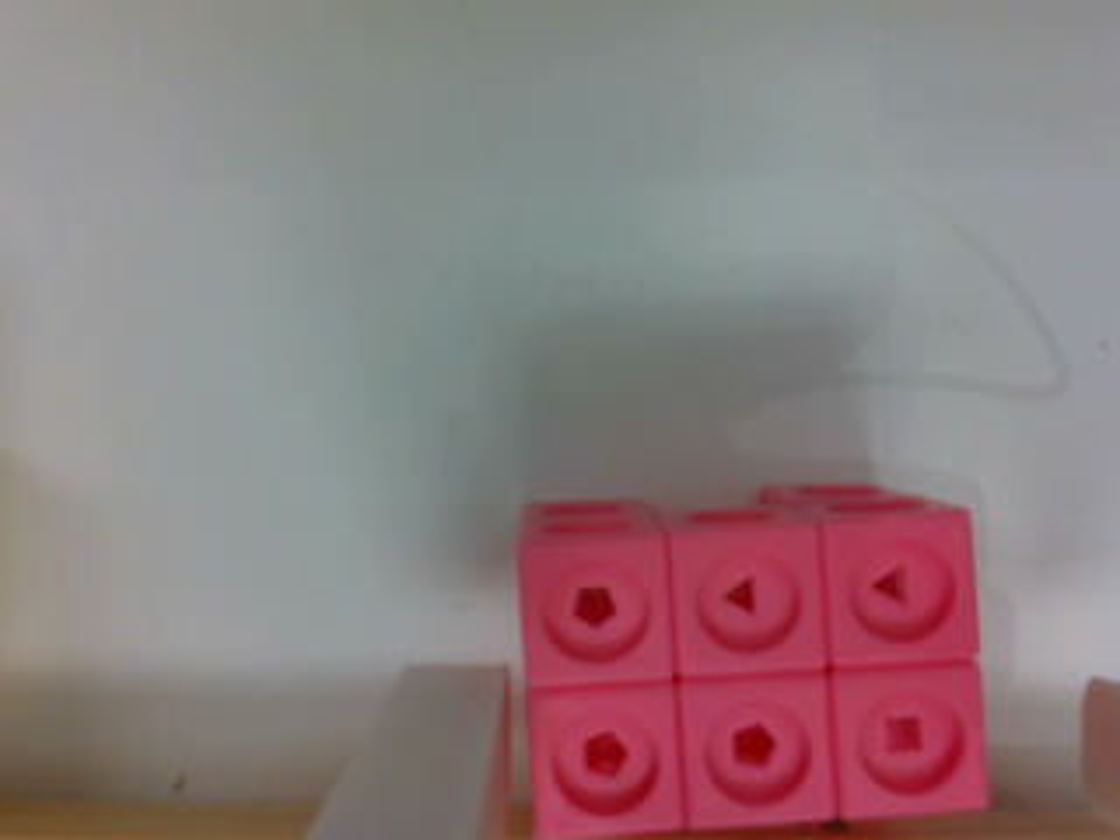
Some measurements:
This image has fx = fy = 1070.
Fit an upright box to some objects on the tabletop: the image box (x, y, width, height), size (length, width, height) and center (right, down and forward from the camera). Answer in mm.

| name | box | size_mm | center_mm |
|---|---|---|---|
| pink plastic cube | [518, 500, 154, 186] | [20, 19, 37] | [4, 23, 156] |

